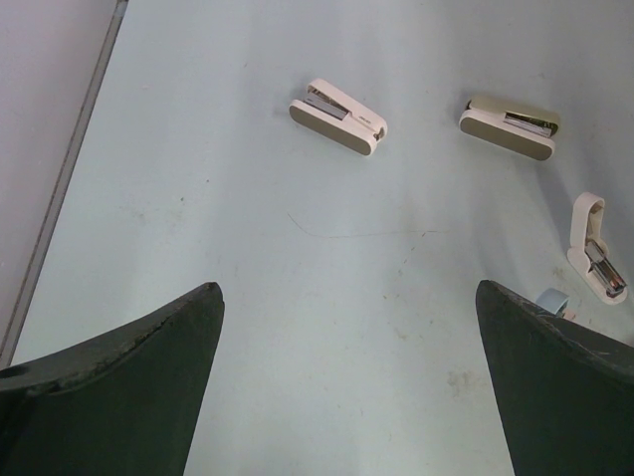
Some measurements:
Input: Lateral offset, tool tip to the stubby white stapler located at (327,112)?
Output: Approximately 27 mm left.
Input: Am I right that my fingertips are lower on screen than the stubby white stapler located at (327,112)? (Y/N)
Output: Y.
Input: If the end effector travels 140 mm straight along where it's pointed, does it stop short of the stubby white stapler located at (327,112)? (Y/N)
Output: Y
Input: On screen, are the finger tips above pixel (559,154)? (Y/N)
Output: N.
